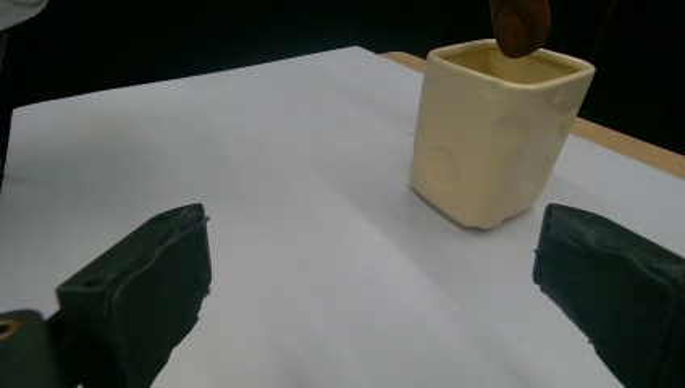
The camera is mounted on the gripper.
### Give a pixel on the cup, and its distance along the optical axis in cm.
(493, 138), 20.3cm

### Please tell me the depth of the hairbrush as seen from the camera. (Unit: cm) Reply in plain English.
This photo doesn't show any hairbrush.

